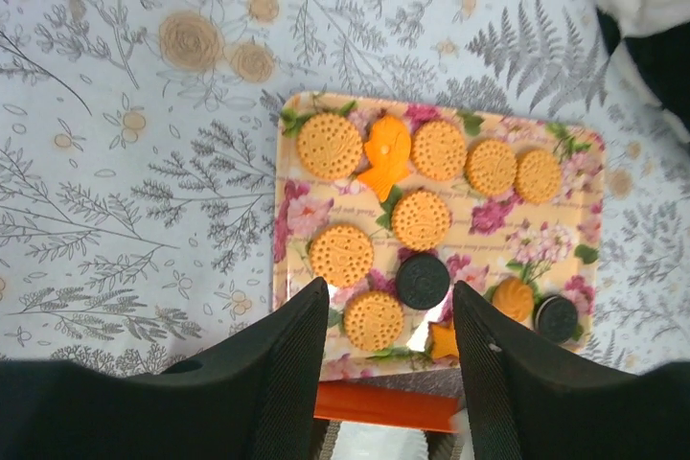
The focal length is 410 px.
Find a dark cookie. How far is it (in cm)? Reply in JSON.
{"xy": [422, 277], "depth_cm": 33.0}
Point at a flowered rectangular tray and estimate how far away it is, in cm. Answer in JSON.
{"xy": [513, 239], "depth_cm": 37.3}
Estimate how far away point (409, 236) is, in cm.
32.5
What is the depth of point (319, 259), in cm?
30.7
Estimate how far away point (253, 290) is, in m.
0.305
